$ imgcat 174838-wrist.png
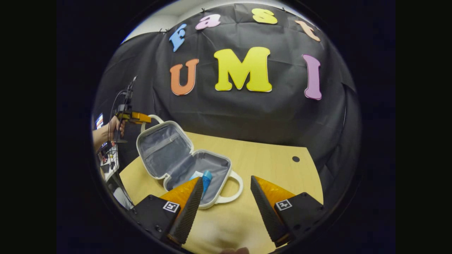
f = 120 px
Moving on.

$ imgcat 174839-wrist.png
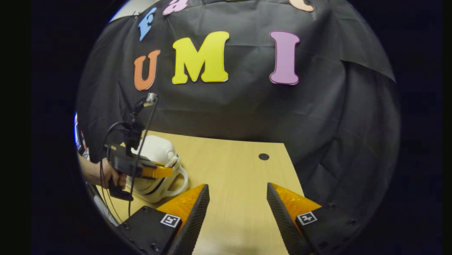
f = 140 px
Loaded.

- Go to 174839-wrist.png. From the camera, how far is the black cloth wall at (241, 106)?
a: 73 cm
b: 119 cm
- a
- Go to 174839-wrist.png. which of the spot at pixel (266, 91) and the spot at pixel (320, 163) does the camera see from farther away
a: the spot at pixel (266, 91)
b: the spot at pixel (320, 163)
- b
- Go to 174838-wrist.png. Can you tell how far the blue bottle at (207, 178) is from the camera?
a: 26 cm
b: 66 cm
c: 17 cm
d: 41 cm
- d
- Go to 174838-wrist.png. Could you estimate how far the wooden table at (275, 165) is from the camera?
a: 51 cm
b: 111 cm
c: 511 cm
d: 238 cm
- a
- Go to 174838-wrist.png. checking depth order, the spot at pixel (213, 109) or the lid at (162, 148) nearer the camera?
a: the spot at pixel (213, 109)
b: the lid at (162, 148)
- b
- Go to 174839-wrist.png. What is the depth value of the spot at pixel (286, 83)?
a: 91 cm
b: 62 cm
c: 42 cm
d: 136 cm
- b
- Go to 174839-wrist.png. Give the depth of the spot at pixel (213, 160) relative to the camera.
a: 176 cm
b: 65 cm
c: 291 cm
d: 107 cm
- b
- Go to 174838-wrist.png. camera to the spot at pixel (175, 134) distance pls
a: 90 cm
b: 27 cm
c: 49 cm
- c
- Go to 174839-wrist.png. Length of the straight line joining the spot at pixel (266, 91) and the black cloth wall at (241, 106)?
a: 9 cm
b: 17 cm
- b
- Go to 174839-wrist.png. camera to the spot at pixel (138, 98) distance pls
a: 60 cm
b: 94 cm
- b
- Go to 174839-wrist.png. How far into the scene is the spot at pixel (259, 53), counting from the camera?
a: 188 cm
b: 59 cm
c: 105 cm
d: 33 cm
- b
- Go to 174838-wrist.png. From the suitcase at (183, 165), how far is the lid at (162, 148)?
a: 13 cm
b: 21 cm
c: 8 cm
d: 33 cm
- a
